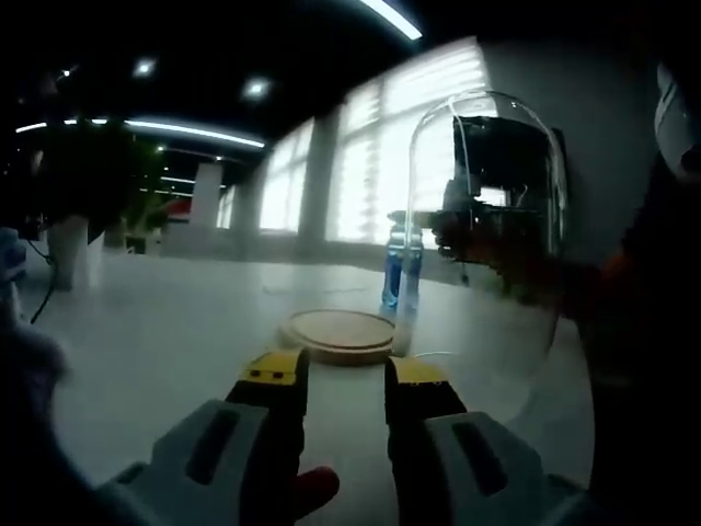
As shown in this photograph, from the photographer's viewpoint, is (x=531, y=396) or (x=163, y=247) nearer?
(x=531, y=396)

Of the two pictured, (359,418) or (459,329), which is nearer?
(359,418)

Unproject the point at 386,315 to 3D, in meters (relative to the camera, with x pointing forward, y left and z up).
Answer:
(0.469, -0.062, -0.123)

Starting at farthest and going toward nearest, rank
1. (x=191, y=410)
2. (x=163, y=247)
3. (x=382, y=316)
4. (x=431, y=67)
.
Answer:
1. (x=431, y=67)
2. (x=163, y=247)
3. (x=382, y=316)
4. (x=191, y=410)

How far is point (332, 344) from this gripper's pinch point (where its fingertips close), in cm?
13.5

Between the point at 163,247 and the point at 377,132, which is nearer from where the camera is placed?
the point at 163,247

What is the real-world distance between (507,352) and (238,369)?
13.72 inches

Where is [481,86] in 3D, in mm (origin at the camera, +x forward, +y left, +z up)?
(1119, -877, 1186)

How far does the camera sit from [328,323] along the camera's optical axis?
32.1 centimetres

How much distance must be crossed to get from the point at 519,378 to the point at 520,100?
1.574 metres

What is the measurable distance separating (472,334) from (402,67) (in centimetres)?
236.8

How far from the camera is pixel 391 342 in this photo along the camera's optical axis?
0.924ft

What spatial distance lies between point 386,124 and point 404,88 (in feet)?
1.347

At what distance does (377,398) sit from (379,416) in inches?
1.05

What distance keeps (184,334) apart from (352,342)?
0.214 metres

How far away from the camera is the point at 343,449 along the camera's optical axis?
4.26 inches

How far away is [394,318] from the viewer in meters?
0.447

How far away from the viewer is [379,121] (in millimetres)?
1888

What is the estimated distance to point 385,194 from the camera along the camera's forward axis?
1.829 metres

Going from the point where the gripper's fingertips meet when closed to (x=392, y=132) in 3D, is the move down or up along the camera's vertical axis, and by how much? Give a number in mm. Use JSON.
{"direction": "up", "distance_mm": 1109}

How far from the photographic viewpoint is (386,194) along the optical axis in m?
1.821

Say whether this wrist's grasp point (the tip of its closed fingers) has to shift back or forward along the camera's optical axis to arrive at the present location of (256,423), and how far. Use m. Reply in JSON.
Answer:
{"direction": "back", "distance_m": 0.074}

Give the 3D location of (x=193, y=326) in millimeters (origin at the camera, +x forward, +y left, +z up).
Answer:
(253, 225, -97)

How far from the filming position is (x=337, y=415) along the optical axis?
0.475 feet

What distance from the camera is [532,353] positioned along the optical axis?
0.249 metres

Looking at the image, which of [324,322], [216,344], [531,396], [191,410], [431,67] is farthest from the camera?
[431,67]

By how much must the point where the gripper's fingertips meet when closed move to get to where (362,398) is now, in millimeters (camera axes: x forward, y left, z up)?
(49, -8, -72)
